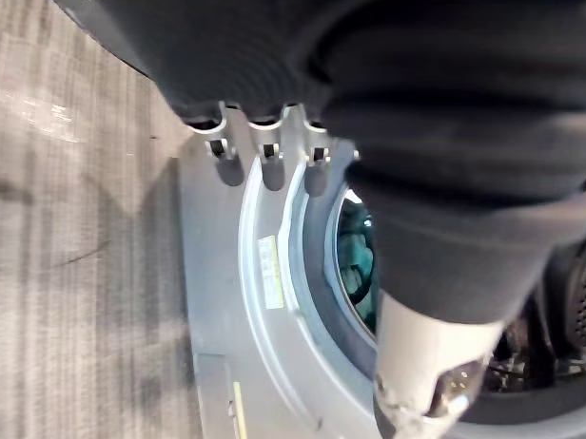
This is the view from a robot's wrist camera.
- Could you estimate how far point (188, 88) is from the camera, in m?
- 0.078 metres
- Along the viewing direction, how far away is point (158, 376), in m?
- 0.470 metres
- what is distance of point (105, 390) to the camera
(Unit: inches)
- 16.4 inches
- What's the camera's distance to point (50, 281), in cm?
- 40.4 centimetres
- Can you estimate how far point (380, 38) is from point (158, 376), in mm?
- 562 millimetres
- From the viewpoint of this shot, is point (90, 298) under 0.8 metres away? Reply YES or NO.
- YES
